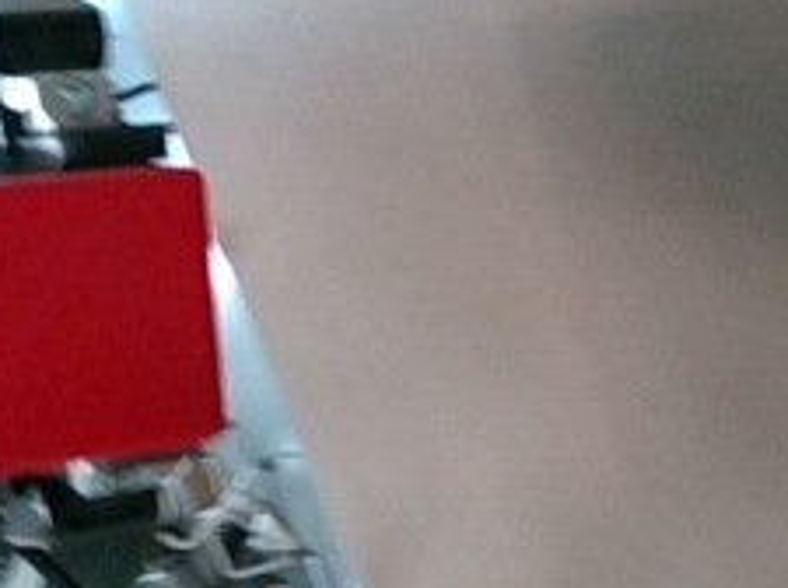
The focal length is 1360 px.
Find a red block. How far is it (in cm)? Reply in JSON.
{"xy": [54, 285], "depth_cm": 28.6}
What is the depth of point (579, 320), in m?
0.747
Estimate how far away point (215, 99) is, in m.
1.212
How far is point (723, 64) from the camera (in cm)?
53.2
